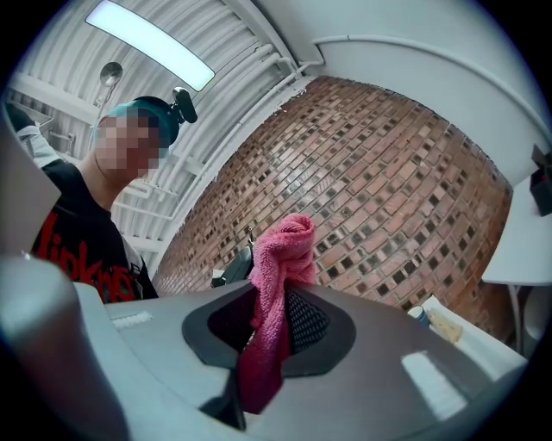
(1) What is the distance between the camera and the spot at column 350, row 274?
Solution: Close to 486 millimeters.
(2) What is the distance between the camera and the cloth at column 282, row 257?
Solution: Close to 102 millimeters.
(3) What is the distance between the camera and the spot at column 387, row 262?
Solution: Close to 418 millimeters.
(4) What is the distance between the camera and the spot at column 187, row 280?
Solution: Close to 1138 millimeters.
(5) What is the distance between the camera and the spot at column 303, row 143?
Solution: Close to 781 millimeters.
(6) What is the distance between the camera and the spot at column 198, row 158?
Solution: Close to 1450 millimeters.
